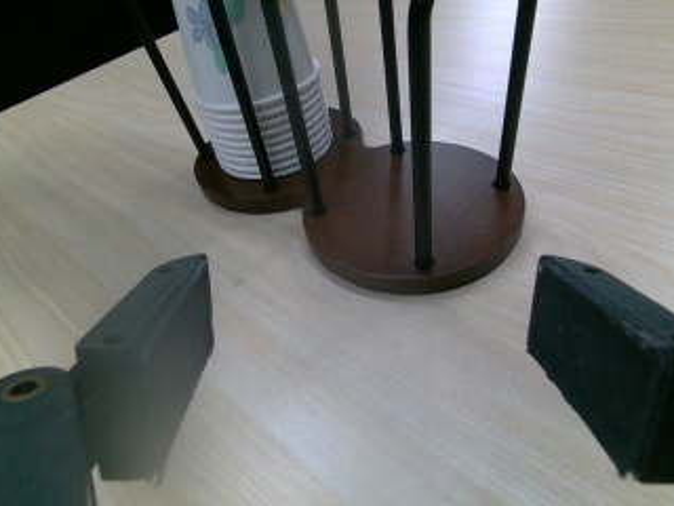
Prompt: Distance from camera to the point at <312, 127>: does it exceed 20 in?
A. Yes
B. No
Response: B

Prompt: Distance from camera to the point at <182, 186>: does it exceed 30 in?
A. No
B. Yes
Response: A

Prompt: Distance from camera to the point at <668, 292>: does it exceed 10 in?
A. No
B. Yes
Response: A

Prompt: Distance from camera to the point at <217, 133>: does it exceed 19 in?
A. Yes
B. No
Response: B

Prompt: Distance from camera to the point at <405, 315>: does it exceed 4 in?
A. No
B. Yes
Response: B

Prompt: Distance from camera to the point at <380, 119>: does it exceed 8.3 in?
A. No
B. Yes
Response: B

